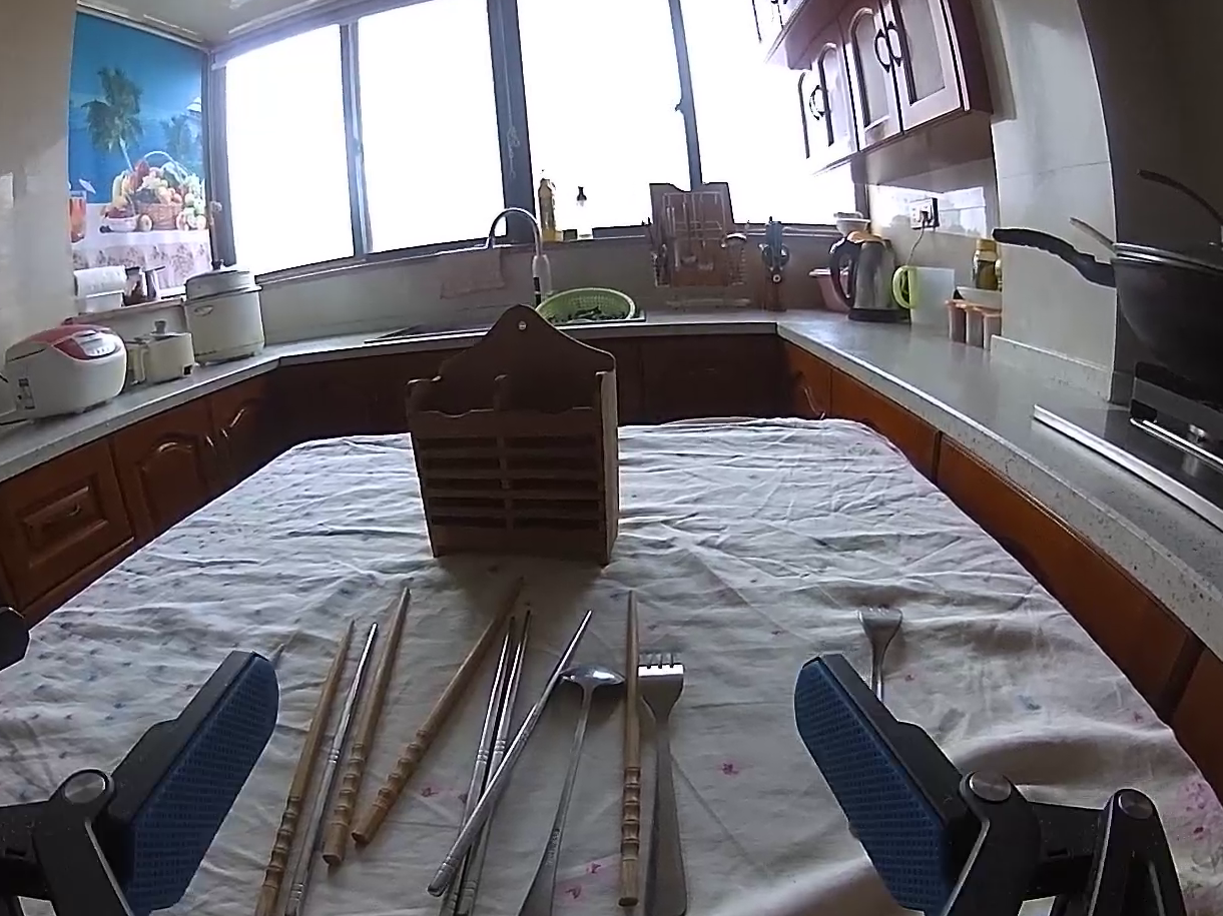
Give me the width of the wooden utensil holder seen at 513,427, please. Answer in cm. About 15.1 cm, judging by the image.
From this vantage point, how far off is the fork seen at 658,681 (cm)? Approximately 29.3 cm.
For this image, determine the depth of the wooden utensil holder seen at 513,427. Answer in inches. Around 17.1 in.
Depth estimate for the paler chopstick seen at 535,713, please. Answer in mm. About 293 mm.
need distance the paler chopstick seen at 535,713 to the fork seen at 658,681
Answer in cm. Just about 6.4 cm.
